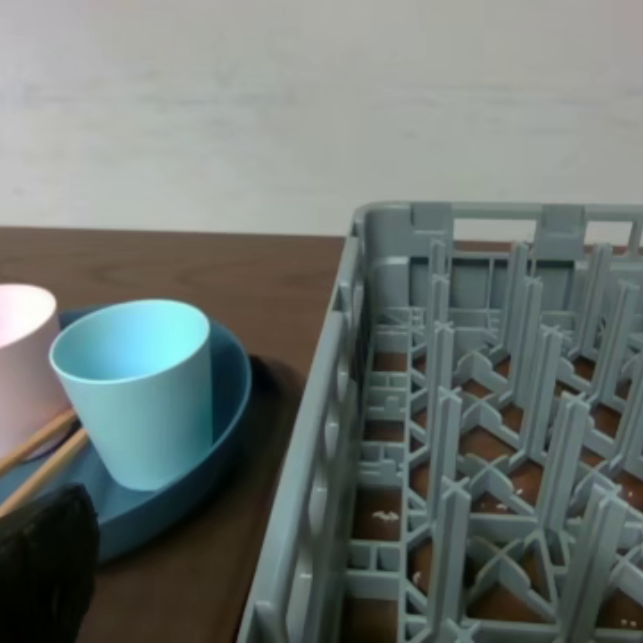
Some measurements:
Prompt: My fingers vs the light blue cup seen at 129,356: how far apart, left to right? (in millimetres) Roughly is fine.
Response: Left by 130 millimeters.

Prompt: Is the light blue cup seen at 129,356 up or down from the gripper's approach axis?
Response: Down.

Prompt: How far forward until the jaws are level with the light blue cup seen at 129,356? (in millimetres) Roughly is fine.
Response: About 206 millimeters.

